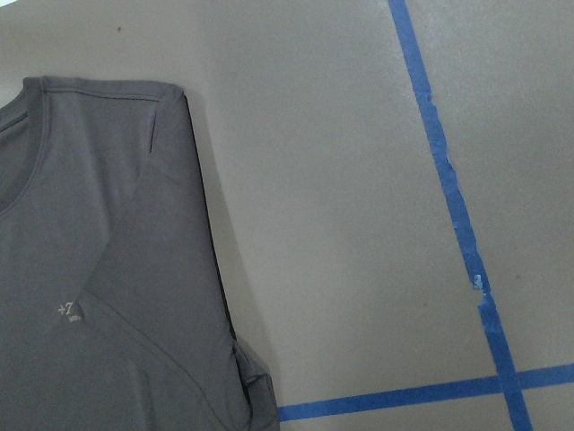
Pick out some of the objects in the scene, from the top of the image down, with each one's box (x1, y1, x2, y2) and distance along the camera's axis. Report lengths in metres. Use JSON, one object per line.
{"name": "blue tape", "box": [388, 0, 533, 431], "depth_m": 0.253}
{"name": "gray t-shirt", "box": [0, 76, 279, 431], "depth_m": 0.332}
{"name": "blue tape", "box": [279, 364, 574, 421], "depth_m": 0.232}

